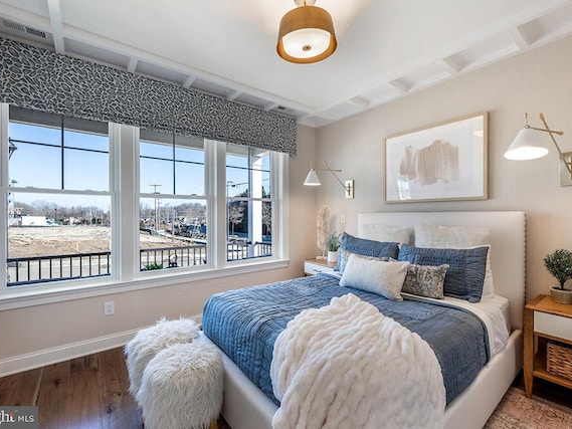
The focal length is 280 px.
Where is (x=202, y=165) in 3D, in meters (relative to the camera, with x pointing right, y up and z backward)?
(-0.98, 0.58, -3.32)

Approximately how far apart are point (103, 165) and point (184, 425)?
2382mm

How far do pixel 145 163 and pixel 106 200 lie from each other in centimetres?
53

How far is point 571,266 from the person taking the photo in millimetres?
1880

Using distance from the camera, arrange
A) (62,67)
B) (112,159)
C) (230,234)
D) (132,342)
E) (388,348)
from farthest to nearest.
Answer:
(230,234)
(112,159)
(62,67)
(132,342)
(388,348)

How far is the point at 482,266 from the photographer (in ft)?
6.74

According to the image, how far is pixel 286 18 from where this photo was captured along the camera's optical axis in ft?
5.13

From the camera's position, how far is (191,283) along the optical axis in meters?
3.14

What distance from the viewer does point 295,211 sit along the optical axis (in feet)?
13.1

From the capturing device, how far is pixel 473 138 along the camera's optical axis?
2.49 m

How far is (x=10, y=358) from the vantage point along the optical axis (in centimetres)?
225

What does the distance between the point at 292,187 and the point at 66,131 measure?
2528 mm

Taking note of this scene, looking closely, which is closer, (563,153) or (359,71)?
(563,153)

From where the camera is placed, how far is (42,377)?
7.21ft

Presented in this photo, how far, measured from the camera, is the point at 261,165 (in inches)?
151

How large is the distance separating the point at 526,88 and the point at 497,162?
597 mm

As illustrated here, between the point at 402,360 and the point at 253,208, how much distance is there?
2.85 meters

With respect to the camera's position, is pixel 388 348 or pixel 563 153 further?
pixel 563 153

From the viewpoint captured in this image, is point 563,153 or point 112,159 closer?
point 563,153

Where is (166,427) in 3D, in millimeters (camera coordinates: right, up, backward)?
(-603, -1077, -1419)

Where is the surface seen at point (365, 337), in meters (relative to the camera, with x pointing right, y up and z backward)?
(0.36, -0.56, -1.26)

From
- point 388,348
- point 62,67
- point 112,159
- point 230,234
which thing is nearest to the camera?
point 388,348

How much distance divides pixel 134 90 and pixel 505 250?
11.6 ft
